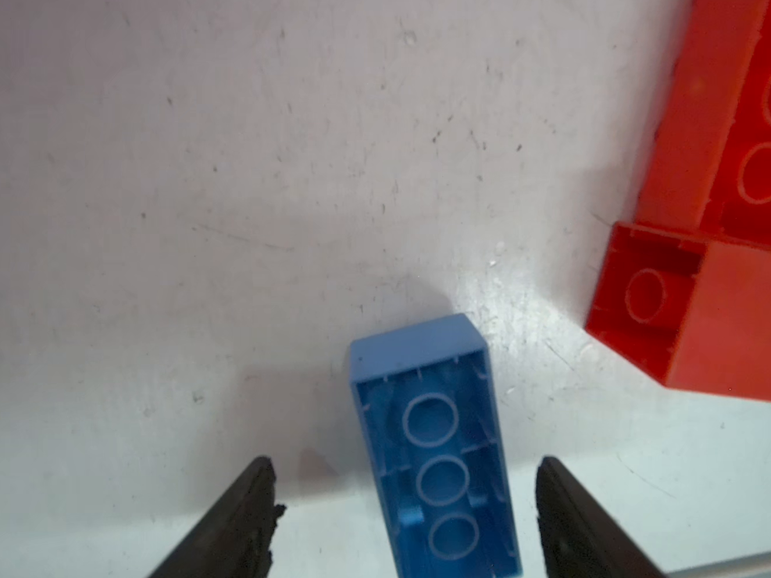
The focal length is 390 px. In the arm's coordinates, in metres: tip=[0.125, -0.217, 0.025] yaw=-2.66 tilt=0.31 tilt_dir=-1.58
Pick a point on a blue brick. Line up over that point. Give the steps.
Blue brick: at (423, 377)
Going straight down, the gripper lands at: (401, 484)
Error right in the image ~ 0.005 m
Error up in the image ~ 0.025 m
Image right, in the arm's axes = (cos(yaw), sin(yaw)) = (cos(-2.66), sin(-2.66)) = (-0.886, -0.463)
Image up, in the arm's axes = (-sin(yaw), cos(yaw)) = (0.463, -0.886)
Move = error right * image right + error up * image up = 0.005 * (-0.886, -0.463) + 0.025 * (0.463, -0.886) = (0.007, -0.024) m
Goal = tip + move = (0.125, -0.217) + (0.007, -0.024) = (0.132, -0.241) m
Length of the move = sqrt(0.007**2 + (-0.024)**2) = 0.025 m
Lined up before the move (within 0.02 m)? 0.025 >= 0.02, so no
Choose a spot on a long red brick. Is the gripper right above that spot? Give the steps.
Long red brick: at (768, 99)
Going straight down, the gripper lands at: (401, 484)
Error right in the image ~ 0.087 m
Error up in the image ~ 0.085 m
Image right, in the arm's axes = (cos(yaw), sin(yaw)) = (cos(-2.66), sin(-2.66)) = (-0.886, -0.463)
Image up, in the arm's axes = (-sin(yaw), cos(yaw)) = (0.463, -0.886)
Move = error right * image right + error up * image up = 0.087 * (-0.886, -0.463) + 0.085 * (0.463, -0.886) = (-0.038, -0.116) m
Goal = tip + move = (0.125, -0.217) + (-0.038, -0.116) = (0.087, -0.333) m
Length of the move = sqrt((-0.038)**2 + (-0.116)**2) = 0.122 m
Lined up (within 0.02 m)? 0.122 >= 0.02, so no
